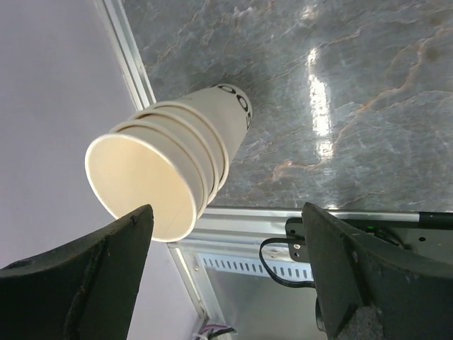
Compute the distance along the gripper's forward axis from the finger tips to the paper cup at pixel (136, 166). Measured along the approach axis, the fingertips are short of the paper cup at pixel (136, 166) by 61 mm.
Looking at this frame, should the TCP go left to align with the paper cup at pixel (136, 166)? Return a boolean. true
